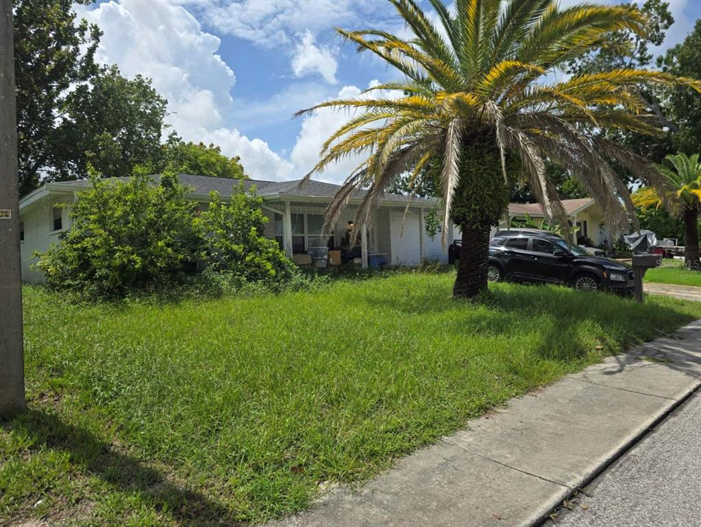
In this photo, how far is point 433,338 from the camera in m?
6.09

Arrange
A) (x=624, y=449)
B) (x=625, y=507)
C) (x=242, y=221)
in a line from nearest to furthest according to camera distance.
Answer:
1. (x=625, y=507)
2. (x=624, y=449)
3. (x=242, y=221)

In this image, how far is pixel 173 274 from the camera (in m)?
10.5

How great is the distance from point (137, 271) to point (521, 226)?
21842mm

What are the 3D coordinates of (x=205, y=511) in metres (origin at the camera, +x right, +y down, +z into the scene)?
(-0.89, 1.53, 2.75)

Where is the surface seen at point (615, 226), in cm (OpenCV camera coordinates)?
(481, -67, 810)

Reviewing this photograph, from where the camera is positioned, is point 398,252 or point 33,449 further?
point 398,252

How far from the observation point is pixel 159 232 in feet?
33.5

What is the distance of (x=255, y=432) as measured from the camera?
353cm

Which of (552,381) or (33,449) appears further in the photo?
(552,381)

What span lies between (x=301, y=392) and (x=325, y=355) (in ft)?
3.31

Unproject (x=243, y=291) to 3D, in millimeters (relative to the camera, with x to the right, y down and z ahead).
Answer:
(-2401, 623, 10000)

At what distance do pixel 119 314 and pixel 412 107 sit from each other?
6534mm

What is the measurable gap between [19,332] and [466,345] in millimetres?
4818

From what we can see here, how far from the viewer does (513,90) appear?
819 cm

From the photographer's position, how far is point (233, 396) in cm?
401

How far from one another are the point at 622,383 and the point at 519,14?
262 inches

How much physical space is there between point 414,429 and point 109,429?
2.50m

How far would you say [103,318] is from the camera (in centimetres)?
721

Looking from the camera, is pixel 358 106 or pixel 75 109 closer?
pixel 358 106

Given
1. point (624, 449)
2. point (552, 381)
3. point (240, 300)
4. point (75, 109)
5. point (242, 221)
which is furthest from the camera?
point (75, 109)

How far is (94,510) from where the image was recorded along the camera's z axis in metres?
2.69

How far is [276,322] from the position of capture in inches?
269
